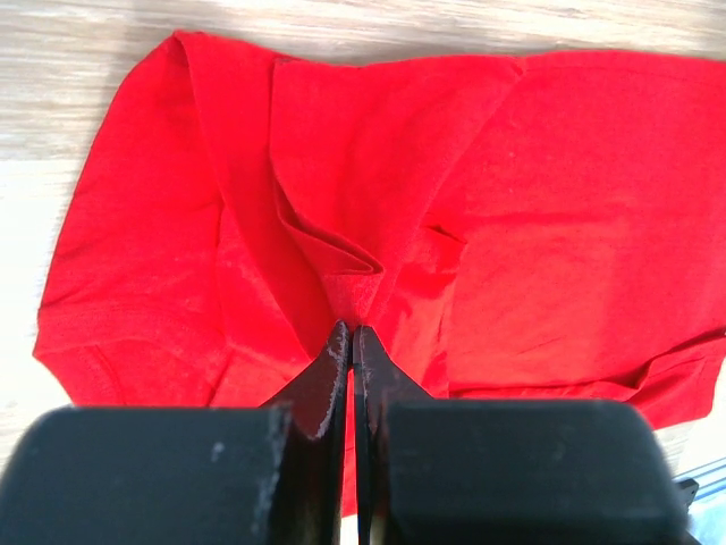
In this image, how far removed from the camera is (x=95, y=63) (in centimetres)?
19.9

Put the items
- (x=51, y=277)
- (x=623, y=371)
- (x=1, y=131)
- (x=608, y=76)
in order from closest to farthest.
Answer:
(x=1, y=131) < (x=51, y=277) < (x=608, y=76) < (x=623, y=371)

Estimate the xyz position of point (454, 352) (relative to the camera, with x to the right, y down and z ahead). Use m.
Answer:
(0.070, 0.060, 0.347)

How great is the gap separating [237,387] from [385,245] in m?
0.134

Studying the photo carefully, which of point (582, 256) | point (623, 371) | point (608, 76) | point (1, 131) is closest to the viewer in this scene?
point (1, 131)

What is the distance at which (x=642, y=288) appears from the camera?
401 mm

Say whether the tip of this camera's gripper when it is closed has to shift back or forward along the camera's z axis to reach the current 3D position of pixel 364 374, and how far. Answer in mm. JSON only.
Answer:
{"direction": "back", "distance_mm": 53}

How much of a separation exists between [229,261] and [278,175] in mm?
57

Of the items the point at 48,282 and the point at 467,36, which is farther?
the point at 467,36

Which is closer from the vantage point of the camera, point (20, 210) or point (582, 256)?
point (20, 210)

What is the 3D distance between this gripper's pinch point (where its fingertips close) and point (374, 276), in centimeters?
3.3

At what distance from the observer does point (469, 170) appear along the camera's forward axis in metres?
0.288

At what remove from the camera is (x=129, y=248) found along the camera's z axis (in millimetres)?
231

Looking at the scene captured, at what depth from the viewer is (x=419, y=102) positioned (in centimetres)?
25.2

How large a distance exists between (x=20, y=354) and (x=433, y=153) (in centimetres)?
24.9

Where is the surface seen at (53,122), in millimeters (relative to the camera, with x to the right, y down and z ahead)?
(-142, -70, 201)

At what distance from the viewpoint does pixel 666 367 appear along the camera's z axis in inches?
17.78

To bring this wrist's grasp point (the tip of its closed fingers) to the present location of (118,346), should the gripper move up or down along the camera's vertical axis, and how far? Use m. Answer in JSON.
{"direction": "down", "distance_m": 0.022}

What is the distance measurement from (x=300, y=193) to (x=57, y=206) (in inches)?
4.65

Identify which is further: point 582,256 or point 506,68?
point 582,256

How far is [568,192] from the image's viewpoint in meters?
0.326

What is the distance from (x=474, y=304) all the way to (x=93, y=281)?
0.811 feet

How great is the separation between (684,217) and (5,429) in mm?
519

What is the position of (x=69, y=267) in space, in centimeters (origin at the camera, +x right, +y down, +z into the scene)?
(-14.9, -0.4, 22.4)

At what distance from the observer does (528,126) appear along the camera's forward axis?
292mm

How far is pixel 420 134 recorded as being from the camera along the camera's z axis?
25.2 centimetres

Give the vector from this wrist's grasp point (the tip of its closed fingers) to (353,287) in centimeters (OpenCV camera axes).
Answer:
(0.0, -1.4, 1.1)
